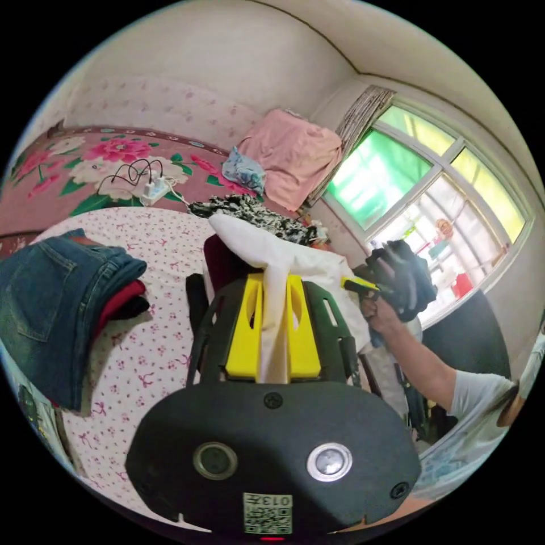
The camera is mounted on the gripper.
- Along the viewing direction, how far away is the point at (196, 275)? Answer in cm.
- About 33.4 cm.
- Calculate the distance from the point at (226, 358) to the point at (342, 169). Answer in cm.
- About 180.4 cm.
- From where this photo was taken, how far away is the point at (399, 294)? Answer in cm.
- About 44.9 cm.
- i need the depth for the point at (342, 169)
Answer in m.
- About 1.310 m.
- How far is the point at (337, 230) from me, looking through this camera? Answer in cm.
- About 134.2 cm.
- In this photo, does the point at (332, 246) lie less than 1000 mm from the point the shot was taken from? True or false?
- False.
